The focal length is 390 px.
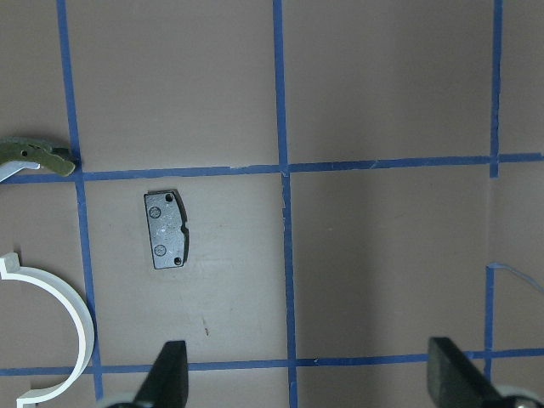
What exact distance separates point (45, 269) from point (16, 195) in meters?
0.094

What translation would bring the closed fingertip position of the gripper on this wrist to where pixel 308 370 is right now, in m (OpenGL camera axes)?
(0.030, -0.145, -0.326)

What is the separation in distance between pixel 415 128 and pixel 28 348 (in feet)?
1.754

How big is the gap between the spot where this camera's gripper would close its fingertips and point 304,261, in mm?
310

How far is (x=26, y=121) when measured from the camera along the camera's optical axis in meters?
0.450

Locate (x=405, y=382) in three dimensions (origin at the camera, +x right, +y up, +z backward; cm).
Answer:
(16.2, -21.9, -48.8)

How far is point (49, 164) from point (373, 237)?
0.376m

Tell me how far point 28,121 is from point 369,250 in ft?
1.384

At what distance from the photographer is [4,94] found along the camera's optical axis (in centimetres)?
44.6

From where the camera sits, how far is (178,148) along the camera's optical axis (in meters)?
0.453

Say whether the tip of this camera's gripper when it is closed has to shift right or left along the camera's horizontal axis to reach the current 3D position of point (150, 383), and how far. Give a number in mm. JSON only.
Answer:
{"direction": "left", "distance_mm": 49}

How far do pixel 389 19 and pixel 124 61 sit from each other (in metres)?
0.299

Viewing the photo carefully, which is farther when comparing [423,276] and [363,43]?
[423,276]

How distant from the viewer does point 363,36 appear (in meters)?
0.437

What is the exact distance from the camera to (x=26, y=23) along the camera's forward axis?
436 mm

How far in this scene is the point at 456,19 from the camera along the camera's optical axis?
0.435m

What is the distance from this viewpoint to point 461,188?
458mm

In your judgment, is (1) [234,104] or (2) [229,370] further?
(2) [229,370]

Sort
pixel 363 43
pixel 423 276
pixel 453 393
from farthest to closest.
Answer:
pixel 423 276 → pixel 363 43 → pixel 453 393

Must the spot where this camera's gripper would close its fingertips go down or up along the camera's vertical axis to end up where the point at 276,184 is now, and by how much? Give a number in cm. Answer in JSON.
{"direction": "up", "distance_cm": 8.2}

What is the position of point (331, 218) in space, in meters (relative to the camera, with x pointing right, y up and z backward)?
(0.068, -0.016, -0.463)

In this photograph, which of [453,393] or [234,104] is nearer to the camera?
[453,393]

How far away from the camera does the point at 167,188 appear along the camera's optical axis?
459mm

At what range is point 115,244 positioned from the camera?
0.468m

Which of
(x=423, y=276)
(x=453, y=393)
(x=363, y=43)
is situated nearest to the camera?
(x=453, y=393)

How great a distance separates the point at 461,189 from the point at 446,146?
0.053 metres

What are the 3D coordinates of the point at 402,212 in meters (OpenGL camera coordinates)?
(0.150, -0.008, -0.462)
